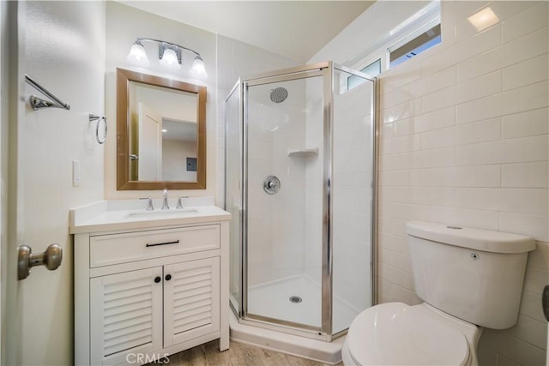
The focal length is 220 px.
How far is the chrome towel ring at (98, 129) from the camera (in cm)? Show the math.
Edge pixels: (91, 113), (102, 144)
True span ≈ 19.7 cm
Span in pixels = √((102 - 91)² + (144 - 113)²) = 33 px
Depth = focal length × true span / span in pixels = 220 × 19.7 / 33 = 131.3 cm
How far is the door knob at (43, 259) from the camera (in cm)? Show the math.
Edge pixels: (17, 262), (62, 261)
True span ≈ 8.9 cm
Span in pixels = √((62 - 17)² + (262 - 261)²) = 45 px
Depth = focal length × true span / span in pixels = 220 × 8.9 / 45 = 43.5 cm
